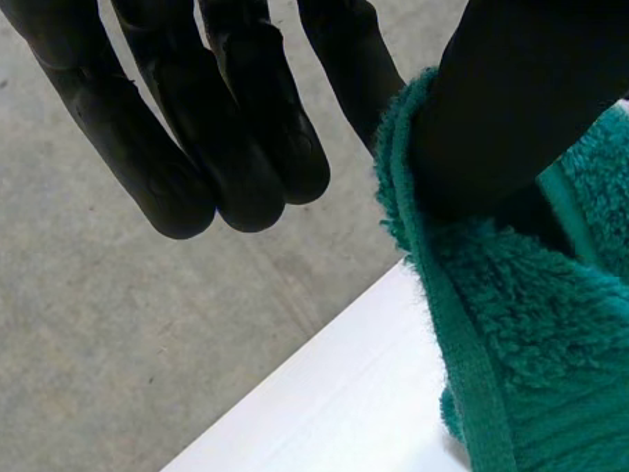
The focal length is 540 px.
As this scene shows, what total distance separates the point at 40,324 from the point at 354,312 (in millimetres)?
399

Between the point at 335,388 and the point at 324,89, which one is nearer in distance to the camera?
the point at 335,388

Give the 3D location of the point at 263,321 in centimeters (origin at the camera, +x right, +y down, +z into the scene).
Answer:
(-7.1, 11.8, 74.9)

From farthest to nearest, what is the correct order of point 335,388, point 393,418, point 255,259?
1. point 255,259
2. point 335,388
3. point 393,418

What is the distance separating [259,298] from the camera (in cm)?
74.6

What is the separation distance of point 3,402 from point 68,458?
0.10 meters

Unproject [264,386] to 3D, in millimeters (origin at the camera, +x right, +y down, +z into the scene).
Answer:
(-66, 201, 721)

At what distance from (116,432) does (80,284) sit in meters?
0.19

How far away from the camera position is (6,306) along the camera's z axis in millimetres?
617

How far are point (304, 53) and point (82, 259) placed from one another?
16.23 inches

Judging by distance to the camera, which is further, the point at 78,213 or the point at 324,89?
the point at 324,89

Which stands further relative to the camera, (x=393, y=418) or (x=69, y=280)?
(x=69, y=280)

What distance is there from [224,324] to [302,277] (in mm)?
128

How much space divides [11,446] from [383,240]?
0.56 meters

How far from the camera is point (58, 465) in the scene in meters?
0.64

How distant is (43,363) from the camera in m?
0.63

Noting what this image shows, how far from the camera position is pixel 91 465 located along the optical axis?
65.6 cm

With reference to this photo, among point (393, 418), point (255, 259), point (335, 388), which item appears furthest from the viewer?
point (255, 259)

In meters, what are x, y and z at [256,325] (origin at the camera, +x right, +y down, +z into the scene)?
(-0.080, 0.123, 0.744)

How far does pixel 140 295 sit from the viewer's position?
0.68m

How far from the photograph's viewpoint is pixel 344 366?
641 millimetres

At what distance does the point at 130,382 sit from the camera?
2.213 feet

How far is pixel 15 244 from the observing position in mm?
621
